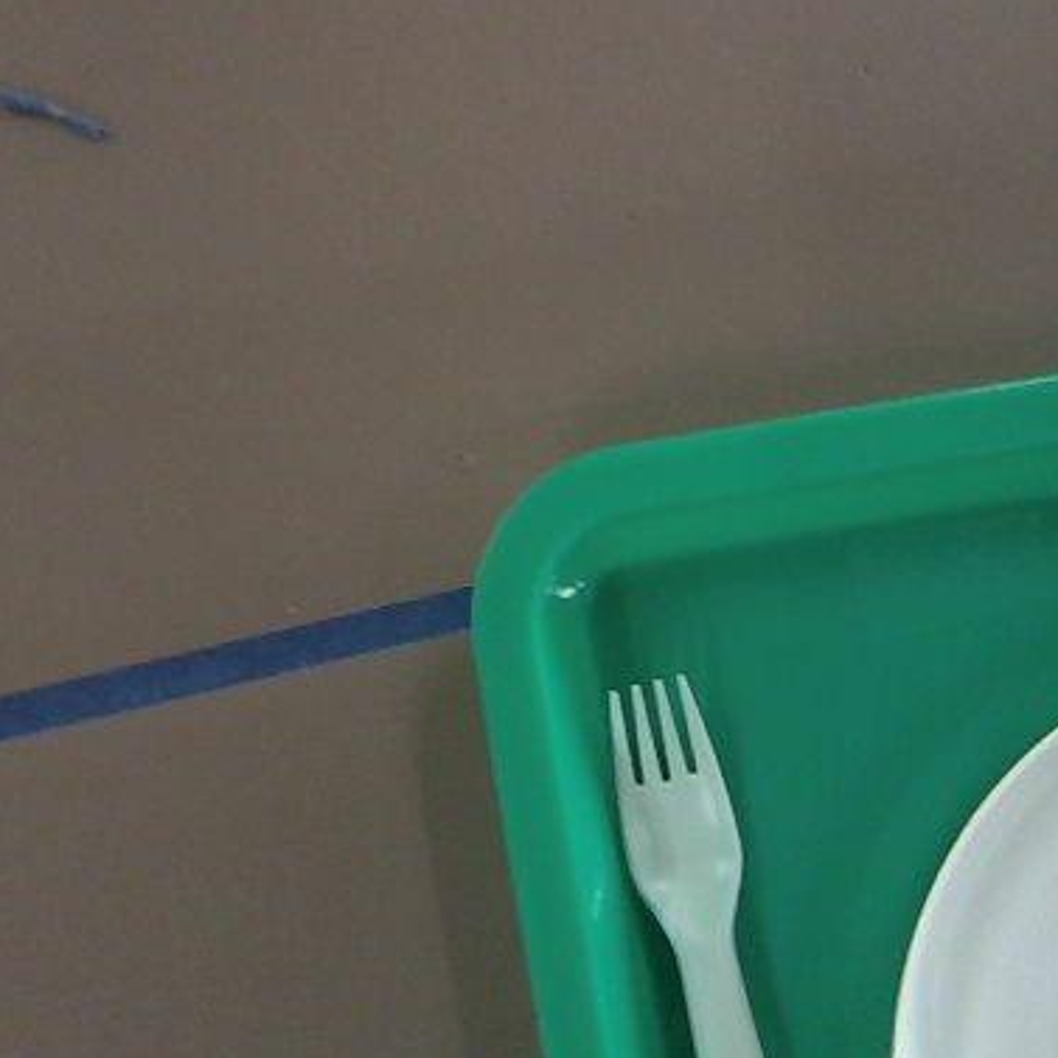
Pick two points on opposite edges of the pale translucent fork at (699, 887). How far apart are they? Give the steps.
Physical size ≈ 2.1 cm
Edges: (645, 900), (738, 879)
Size in pixels = √((738 − 645)² + (900 − 879)²) = 95 px
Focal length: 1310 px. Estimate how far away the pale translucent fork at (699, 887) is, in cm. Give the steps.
Depth = focal length × physical size / size in pixels = 1310 × 2.1 / 95 = 29.0 cm
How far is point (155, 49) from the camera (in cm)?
32.4
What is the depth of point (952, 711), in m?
0.300
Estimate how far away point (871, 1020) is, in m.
0.292
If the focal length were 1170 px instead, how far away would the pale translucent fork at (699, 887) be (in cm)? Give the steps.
Depth = focal length × physical size / size in pixels = 1170 × 2.1 / 95 = 25.9 cm
